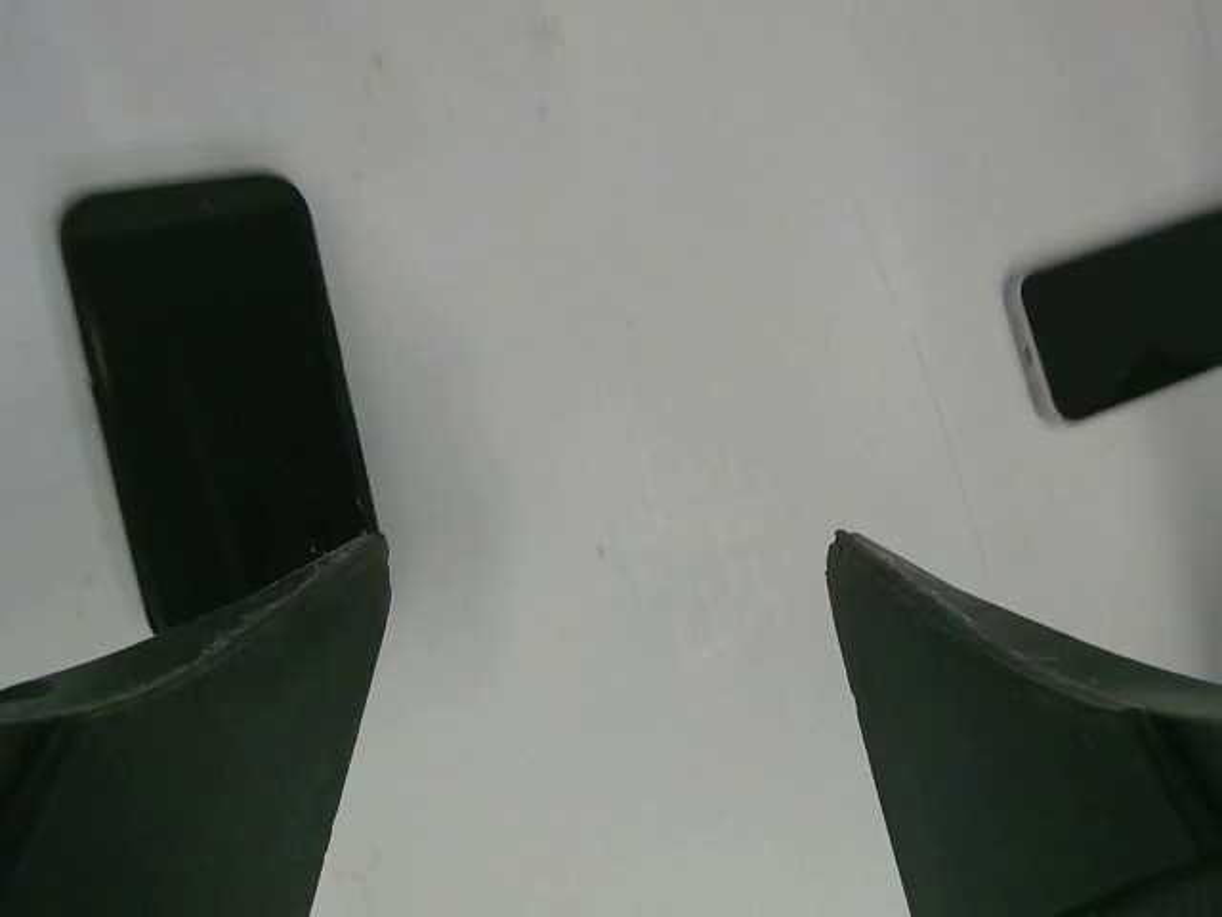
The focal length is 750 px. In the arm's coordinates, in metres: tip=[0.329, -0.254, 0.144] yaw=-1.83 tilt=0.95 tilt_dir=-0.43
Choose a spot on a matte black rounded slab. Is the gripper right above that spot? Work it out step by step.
Matte black rounded slab: pixel (212, 383)
Where the gripper would land: (530, 520)
Error right in the picture: about -0.107 m
Error up in the picture: about 0.047 m
Picture right, in the arm's axes = (cos(yaw), sin(yaw)) = (cos(-1.83), sin(-1.83)) = (-0.256, -0.967)
Picture up, in the arm's axes = (-sin(yaw), cos(yaw)) = (0.967, -0.256)
Move = error right * picture right + error up * picture up = -0.107 * (-0.256, -0.967) + 0.047 * (0.967, -0.256) = (0.073, 0.091) m
Target = tip + move = (0.329, -0.254) + (0.073, 0.091) = (0.402, -0.163) m
Length of the move = sqrt(0.073^2 + 0.091^2) = 0.117 m
Lined up (within 0.02 m)? 0.117 >= 0.02, so no
